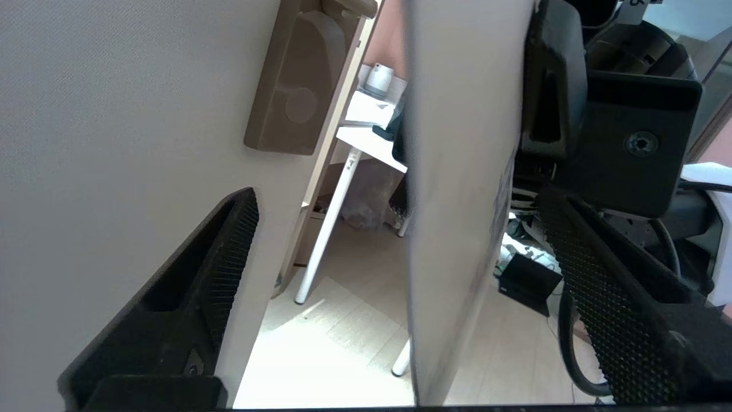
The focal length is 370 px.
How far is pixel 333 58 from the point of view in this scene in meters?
0.340

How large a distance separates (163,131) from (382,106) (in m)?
1.095

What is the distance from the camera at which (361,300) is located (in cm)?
162.5

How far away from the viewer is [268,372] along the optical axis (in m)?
1.160

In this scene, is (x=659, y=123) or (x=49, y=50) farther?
(x=49, y=50)

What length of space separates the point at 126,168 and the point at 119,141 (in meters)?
0.023

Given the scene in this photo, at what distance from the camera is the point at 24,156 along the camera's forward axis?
0.805 feet

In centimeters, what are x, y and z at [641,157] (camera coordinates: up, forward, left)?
(2.1, 13.4, -10.0)

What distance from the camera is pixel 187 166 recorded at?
0.326 metres

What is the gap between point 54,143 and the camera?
25.2cm

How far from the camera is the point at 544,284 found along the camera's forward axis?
7.069ft

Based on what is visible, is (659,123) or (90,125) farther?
(90,125)

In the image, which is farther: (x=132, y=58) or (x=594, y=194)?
(x=132, y=58)

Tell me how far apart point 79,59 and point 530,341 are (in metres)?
2.006

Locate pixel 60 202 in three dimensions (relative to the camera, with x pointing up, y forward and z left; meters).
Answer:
(0.009, 0.274, 0.226)

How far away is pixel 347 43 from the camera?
0.339 meters

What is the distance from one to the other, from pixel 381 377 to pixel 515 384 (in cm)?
61.4

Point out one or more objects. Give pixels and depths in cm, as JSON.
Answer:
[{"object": "bronze backplate", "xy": [297, 79], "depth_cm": 33.3}]
